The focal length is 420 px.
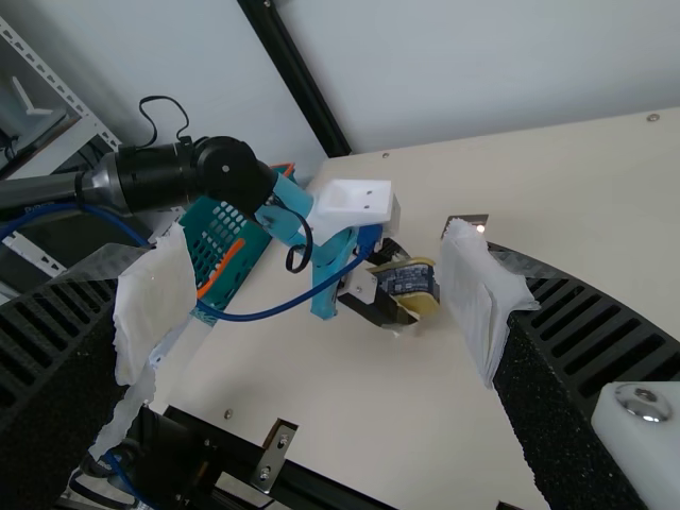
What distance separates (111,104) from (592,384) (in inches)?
58.44

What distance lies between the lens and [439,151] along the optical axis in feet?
2.52

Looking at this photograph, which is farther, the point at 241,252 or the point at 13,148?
the point at 13,148

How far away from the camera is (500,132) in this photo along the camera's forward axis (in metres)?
0.76

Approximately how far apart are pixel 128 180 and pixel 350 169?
555mm

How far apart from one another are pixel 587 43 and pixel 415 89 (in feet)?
0.92

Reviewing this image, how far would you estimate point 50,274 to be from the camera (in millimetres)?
1098

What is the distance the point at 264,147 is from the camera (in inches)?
43.03

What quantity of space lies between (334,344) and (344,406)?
3.76 inches

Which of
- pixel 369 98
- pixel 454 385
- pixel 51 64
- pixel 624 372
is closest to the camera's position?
pixel 624 372

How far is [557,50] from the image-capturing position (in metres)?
0.62

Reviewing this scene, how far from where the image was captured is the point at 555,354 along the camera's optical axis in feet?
0.25

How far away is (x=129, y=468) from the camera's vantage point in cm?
45.8

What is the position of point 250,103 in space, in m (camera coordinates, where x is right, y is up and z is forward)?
(-0.216, 0.360, 0.993)

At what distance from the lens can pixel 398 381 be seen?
496 mm

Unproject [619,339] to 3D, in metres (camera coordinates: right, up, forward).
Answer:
(0.050, -0.015, 0.074)

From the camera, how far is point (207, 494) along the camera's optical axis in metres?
0.52

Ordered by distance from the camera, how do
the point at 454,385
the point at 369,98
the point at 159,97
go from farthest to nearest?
the point at 159,97 > the point at 369,98 > the point at 454,385

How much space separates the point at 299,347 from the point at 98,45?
100.2 centimetres

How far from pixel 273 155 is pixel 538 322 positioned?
3.533 feet

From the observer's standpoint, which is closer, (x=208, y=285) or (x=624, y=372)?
(x=624, y=372)

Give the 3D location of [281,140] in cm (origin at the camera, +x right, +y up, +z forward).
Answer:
(-15.0, 28.4, 104.5)

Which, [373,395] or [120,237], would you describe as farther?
[120,237]
